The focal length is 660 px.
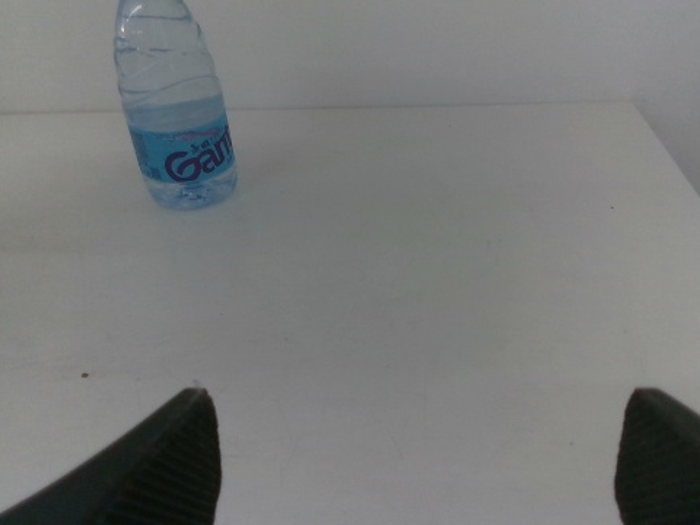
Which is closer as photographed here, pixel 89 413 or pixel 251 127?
pixel 89 413

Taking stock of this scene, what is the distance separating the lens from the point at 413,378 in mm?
329

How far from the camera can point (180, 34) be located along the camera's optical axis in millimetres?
429

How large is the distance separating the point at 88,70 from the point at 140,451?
60.1 cm

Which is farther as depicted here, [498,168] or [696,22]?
[696,22]

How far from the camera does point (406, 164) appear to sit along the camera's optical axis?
51.9cm

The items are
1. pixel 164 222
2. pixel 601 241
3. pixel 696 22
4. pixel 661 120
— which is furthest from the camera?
pixel 661 120

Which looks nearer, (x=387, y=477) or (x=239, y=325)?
(x=387, y=477)

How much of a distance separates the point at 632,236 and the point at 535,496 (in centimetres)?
21.8

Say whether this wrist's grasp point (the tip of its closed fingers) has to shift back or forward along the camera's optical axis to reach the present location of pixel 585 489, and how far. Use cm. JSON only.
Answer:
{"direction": "forward", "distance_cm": 15.3}

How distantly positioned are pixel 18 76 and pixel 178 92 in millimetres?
278

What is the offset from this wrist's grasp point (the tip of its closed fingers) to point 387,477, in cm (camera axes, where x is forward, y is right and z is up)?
(16.5, 0.3, -6.1)

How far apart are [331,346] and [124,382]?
4.12 inches

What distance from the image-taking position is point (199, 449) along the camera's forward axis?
108 millimetres

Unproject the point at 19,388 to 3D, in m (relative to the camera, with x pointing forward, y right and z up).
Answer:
(0.336, -0.163, -0.062)

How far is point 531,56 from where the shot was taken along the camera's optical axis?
58.6 cm

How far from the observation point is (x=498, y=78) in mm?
600

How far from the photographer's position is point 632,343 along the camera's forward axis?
34.1 centimetres

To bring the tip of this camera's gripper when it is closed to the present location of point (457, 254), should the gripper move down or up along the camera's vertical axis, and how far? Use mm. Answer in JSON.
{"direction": "up", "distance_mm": 36}

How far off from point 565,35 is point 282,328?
1.269 feet

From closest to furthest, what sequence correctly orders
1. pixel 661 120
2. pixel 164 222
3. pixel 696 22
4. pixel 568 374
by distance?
pixel 568 374 < pixel 164 222 < pixel 696 22 < pixel 661 120

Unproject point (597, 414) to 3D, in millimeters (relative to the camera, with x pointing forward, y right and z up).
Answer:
(304, 115, -71)

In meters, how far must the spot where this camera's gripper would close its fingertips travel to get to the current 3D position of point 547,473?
0.19

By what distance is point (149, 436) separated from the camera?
9.7cm

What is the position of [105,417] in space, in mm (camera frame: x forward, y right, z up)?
(318, -115, -73)

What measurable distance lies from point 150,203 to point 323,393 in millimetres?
228

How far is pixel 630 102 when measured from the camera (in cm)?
60.5
